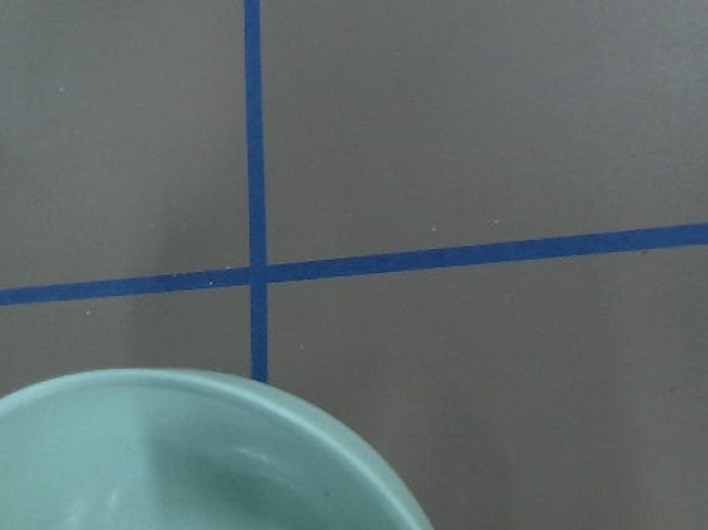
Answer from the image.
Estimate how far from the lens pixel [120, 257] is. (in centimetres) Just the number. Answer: 41.9
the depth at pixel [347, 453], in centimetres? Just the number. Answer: 18.5
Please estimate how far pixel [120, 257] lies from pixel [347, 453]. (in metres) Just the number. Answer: 0.275
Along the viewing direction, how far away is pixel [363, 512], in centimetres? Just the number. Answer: 18.4
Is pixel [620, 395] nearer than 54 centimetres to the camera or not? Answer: Yep.
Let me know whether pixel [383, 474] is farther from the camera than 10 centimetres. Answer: Yep.
